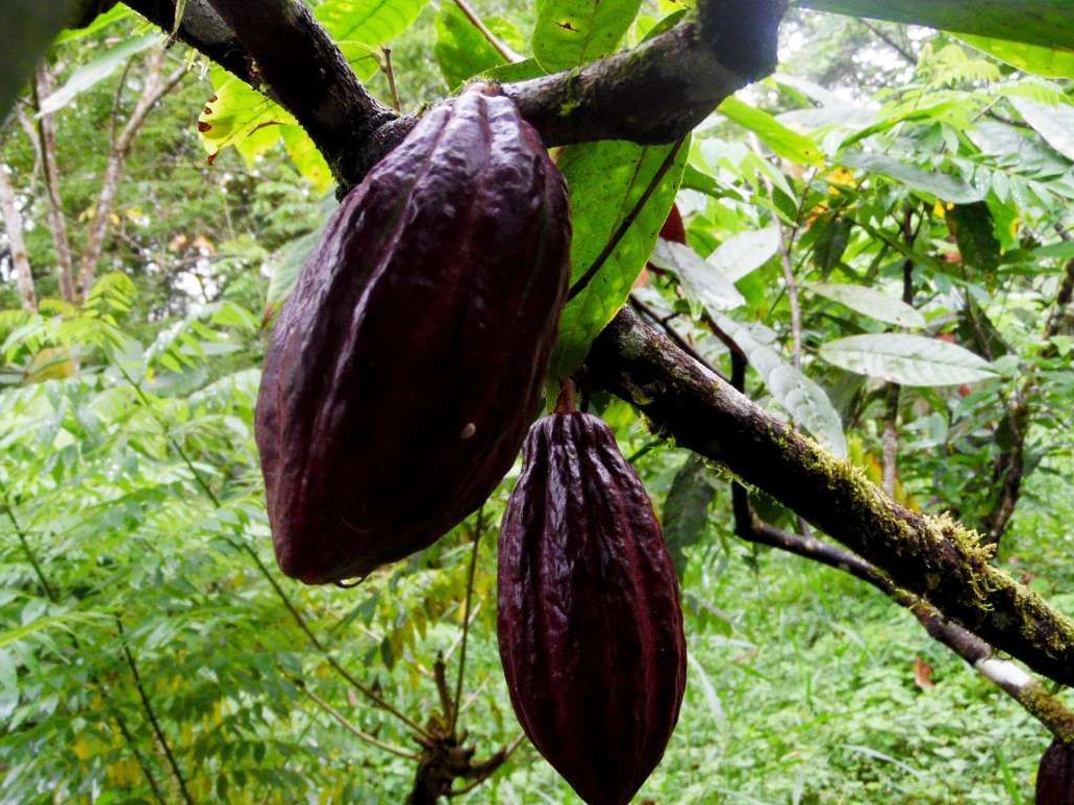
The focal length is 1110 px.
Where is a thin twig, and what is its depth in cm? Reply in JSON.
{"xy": [263, 569], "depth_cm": 122.5}
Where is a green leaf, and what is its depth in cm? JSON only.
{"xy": [595, 229], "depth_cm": 50.4}
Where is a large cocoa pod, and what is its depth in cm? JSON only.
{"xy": [414, 344], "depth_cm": 41.5}
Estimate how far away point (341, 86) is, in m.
0.45
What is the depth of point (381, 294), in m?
0.42
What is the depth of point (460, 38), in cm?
68.3
